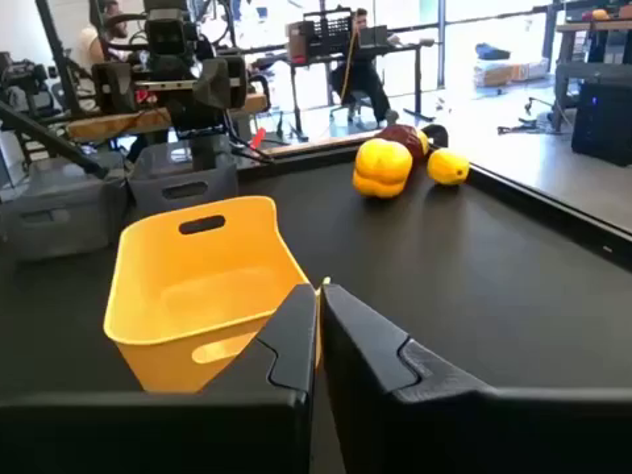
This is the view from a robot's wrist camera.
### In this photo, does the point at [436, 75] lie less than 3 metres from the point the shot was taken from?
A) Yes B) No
B) No

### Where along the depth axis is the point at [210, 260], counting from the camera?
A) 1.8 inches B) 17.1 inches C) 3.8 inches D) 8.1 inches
B) 17.1 inches

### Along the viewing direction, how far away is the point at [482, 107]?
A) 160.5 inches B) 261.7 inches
A) 160.5 inches

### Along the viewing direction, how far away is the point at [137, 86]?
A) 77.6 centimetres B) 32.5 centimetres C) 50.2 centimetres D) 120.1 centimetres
C) 50.2 centimetres

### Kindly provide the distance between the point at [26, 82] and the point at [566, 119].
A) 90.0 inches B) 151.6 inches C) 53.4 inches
B) 151.6 inches

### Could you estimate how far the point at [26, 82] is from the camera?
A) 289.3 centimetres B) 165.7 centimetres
B) 165.7 centimetres

